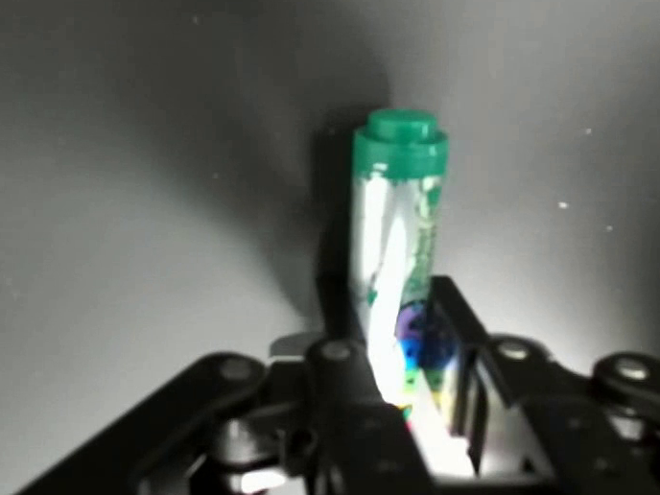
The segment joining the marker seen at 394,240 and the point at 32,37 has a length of 0.09 metres.
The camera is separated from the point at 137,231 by 0.16 metres.
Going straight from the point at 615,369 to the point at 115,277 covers 0.11 metres.
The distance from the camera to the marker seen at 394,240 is 0.15 metres.
